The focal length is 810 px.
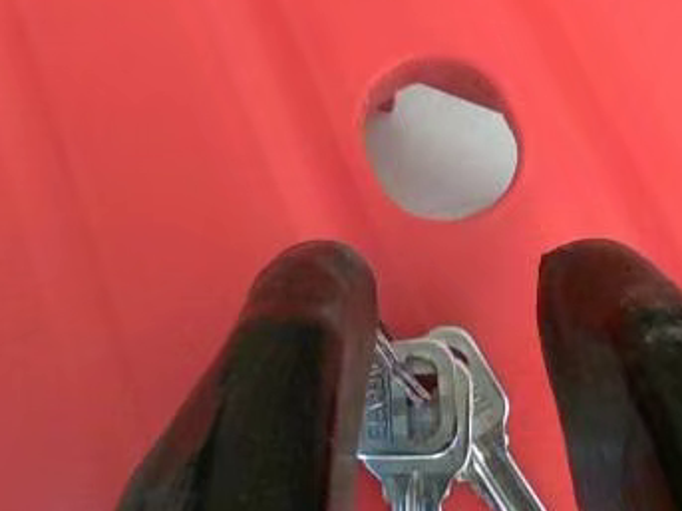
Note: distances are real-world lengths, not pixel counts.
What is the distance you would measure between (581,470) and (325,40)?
94 mm

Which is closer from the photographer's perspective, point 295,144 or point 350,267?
point 350,267

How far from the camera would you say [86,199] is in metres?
0.148

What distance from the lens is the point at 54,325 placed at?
14.3 cm

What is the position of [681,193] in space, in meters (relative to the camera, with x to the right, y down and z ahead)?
(0.057, -0.010, 0.128)

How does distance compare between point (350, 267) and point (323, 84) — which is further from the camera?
point (323, 84)

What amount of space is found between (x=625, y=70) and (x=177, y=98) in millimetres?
82

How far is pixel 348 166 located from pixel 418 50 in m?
0.025

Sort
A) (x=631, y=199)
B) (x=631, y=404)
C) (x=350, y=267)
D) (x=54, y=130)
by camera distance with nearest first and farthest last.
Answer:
(x=631, y=404)
(x=350, y=267)
(x=631, y=199)
(x=54, y=130)

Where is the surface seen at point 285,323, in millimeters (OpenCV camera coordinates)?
(-5, 6, 75)

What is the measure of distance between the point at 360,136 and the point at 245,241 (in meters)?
0.028

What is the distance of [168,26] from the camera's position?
0.509ft

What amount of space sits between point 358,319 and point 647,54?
0.278 feet

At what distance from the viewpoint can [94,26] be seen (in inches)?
6.21

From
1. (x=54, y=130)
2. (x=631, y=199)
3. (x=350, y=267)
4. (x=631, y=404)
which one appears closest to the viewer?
(x=631, y=404)

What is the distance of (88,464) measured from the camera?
0.137 meters

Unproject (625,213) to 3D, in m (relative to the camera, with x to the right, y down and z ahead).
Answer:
(0.047, -0.007, 0.129)

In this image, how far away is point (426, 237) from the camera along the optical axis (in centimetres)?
13.7

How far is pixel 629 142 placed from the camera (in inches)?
5.19

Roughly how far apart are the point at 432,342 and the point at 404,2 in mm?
65

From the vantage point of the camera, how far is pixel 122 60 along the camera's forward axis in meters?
0.155

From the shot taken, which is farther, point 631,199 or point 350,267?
point 631,199

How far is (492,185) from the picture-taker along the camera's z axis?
0.462 ft
